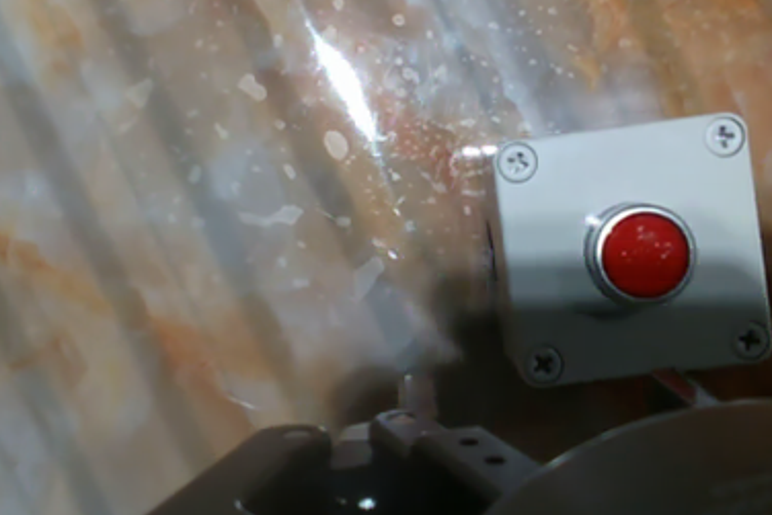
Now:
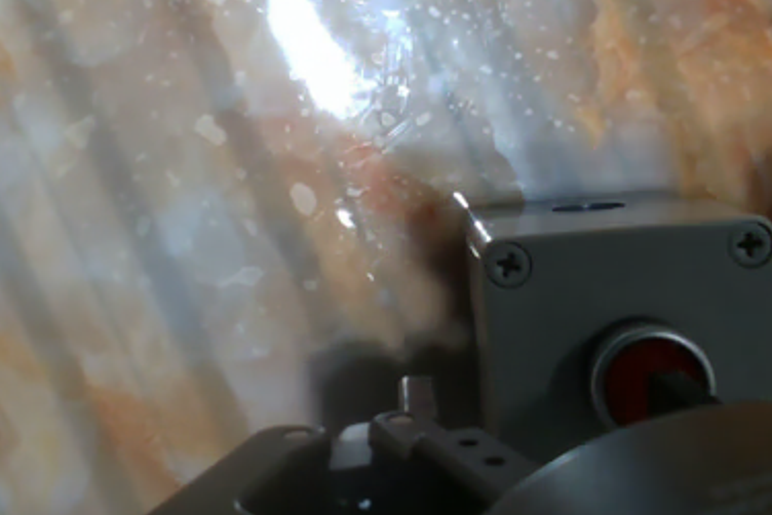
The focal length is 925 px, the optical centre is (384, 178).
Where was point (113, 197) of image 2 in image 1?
[169, 149]
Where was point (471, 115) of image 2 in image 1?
[481, 67]
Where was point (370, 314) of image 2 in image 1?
[397, 246]
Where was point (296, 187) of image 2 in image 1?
[329, 135]
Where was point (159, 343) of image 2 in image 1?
[211, 278]
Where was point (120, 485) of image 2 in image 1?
[178, 408]
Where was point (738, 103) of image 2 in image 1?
[718, 48]
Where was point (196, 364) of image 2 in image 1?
[244, 296]
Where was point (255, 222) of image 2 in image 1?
[294, 167]
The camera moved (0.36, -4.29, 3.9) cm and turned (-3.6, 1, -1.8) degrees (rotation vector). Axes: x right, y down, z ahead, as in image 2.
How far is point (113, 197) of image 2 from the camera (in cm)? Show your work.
Same point in image 1: (169, 149)
Lens distortion: small
With the camera's turn undone = (169, 149) rotated by (3.6, -1, 1.8) degrees = (153, 83)
Disparity in y = 83 - 197 = -114 px
Pixels from centre = 83 - 178 = -95 px
Depth = (focal length * move down - pixels from centre * move ahead) / disparity = (925 * (-4.29) - (-95) * 3.9) / (-114) = (-3968.25 - (-370.5)) / (-114) = -3597.75 / (-114) = 31.6 cm
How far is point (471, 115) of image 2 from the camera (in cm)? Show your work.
Same point in image 1: (481, 67)
Lens distortion: small
With the camera's turn undone = (481, 67) rotated by (3.6, -1, 1.8) degrees = (470, 11)
Disparity in y = 11 - 115 = -104 px
Pixels from centre = 11 - 178 = -167 px
Depth = (focal length * move down - pixels from centre * move ahead) / disparity = (925 * (-4.29) - (-167) * 3.9) / (-104) = (-3968.25 - (-651.3)) / (-104) = -3316.95 / (-104) = 31.9 cm
